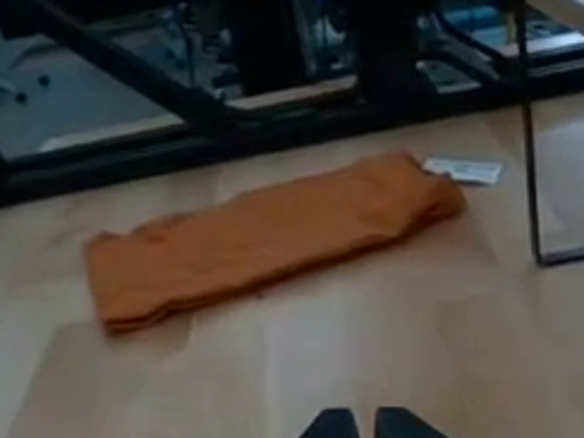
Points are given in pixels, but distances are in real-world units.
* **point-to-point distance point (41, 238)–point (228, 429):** 0.315m
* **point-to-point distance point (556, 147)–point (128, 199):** 0.333m
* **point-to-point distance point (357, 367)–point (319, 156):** 0.305m
